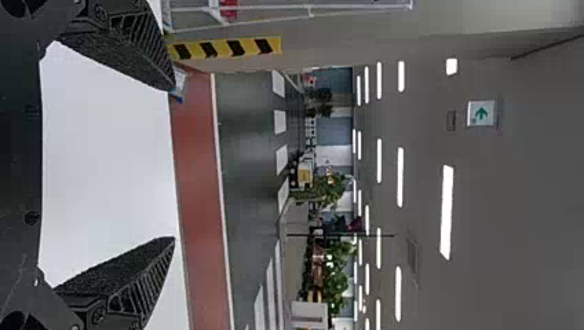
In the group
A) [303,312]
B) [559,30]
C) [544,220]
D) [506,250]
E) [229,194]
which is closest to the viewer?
[559,30]

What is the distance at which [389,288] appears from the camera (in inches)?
302.49

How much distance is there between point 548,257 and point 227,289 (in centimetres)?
295.3

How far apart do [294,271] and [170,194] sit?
8674 millimetres

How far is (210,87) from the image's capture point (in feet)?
9.611

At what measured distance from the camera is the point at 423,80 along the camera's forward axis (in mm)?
4857

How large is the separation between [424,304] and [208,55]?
16.940ft

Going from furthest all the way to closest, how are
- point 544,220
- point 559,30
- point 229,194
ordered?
point 229,194
point 544,220
point 559,30

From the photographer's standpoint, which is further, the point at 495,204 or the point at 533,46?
the point at 495,204

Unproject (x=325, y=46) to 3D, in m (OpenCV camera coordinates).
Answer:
(0.223, -0.785, 1.980)

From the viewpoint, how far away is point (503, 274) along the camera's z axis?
9.128ft

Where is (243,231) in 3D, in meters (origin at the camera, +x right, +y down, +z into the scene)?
(-0.659, 0.914, 4.008)

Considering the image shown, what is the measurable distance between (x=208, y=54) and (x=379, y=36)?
114.6 cm

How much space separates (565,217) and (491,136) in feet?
3.565

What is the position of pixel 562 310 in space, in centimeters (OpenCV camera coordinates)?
(193.0, 104.7, 211.5)

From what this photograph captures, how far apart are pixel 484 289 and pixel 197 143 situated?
3287 mm

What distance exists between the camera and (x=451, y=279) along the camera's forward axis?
3.964m

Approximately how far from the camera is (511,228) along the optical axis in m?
2.636

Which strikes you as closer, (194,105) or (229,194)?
(194,105)

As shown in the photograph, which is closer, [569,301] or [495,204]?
[569,301]

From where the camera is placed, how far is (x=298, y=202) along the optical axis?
31.108 ft

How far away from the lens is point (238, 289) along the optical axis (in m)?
3.744

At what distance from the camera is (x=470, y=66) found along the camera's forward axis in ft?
10.760
